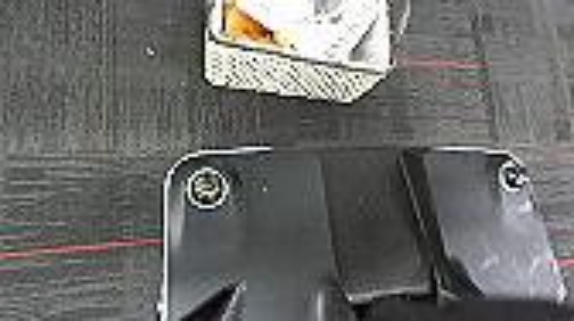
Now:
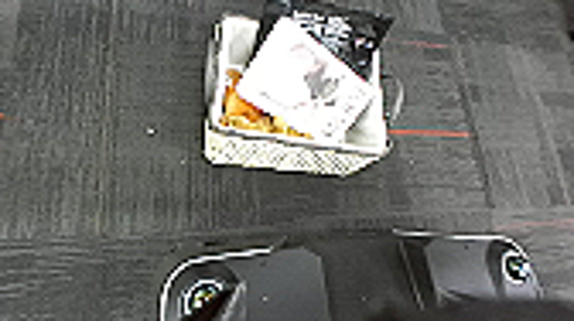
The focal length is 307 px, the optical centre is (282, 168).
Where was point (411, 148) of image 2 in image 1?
[417, 79]
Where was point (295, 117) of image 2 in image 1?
[297, 35]
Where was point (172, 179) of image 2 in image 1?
[174, 100]
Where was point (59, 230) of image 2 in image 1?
[65, 145]
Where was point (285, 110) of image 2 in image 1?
[286, 26]
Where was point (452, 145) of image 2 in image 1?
[460, 76]
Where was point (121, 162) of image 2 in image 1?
[121, 81]
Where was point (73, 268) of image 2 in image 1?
[81, 181]
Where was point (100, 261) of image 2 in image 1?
[107, 176]
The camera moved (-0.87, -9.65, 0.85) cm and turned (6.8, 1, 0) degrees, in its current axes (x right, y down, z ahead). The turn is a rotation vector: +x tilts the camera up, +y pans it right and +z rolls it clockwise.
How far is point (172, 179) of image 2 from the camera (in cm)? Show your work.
Match in image 1: (174, 100)
Lens distortion: small
Without the rotation = (174, 100) rotated by (-6.8, -1, 0) degrees = (170, 137)
Parallax in y = 137 − 179 = -42 px
Pixels from centre = 137 − 168 = -31 px
Depth = (focal length × move down − pixels from centre × move ahead) / parallax = (307 × (-9.65) − (-31) × 0.85) / (-42) = (-2962.55 − (-26.35)) / (-42) = -2936.2 / (-42) = 69.9 cm
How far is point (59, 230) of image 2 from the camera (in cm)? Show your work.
Match in image 1: (65, 145)
Lens distortion: small
Without the rotation = (65, 145) rotated by (-6.8, -1, 0) degrees = (57, 181)
Parallax in y = 181 − 230 = -49 px
Pixels from centre = 181 − 168 = 13 px
Depth = (focal length × move down − pixels from centre × move ahead) / parallax = (307 × (-9.65) − 13 × 0.85) / (-49) = (-2962.55 − 11.05) / (-49) = -2973.6 / (-49) = 60.7 cm
